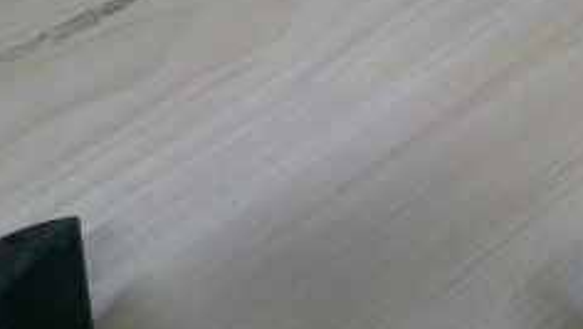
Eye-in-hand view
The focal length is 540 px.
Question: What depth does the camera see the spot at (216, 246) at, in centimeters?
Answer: 10.4

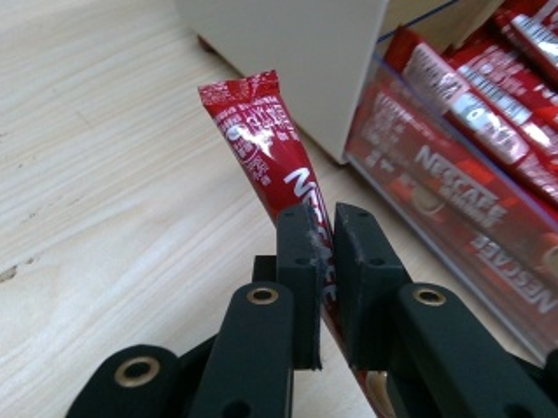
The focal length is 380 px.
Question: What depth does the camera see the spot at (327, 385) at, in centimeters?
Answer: 15.5

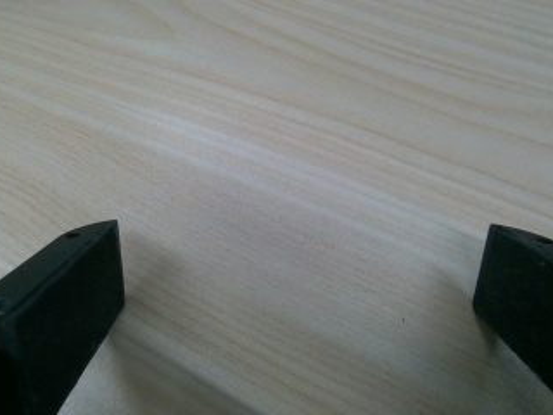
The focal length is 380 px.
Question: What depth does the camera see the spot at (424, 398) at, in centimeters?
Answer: 9.2

